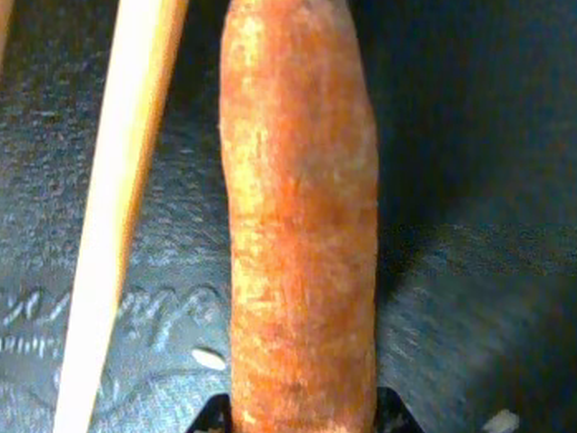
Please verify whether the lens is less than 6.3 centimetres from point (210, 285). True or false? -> false
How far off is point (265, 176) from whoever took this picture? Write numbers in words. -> seven centimetres
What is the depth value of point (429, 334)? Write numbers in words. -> eleven centimetres
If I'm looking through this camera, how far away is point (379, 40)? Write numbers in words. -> nine centimetres
